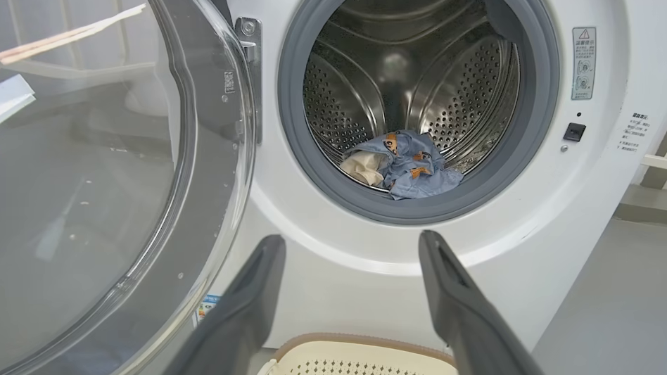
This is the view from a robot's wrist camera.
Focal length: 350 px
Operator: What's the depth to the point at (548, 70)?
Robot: roughly 34.1 cm
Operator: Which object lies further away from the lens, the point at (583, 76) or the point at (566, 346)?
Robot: the point at (566, 346)
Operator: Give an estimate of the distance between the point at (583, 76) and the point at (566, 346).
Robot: roughly 54.1 cm
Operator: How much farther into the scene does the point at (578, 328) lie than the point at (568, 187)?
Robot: roughly 26.0 cm
